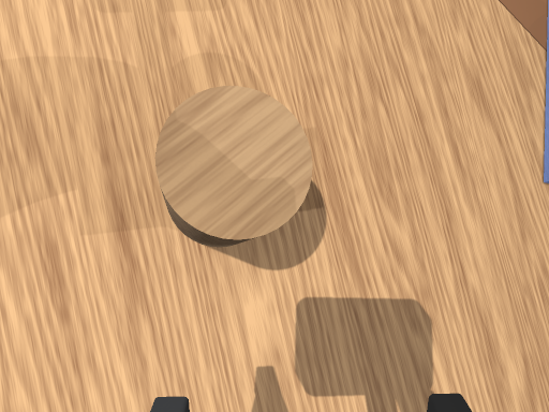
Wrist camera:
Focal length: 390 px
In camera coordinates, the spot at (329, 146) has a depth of 24.2 centimetres.
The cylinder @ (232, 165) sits 14.8 centimetres from the camera.
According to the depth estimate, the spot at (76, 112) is 21.2 centimetres from the camera.
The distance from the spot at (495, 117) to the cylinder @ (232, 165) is 21.5 centimetres.
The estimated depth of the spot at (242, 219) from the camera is 14.6 centimetres.
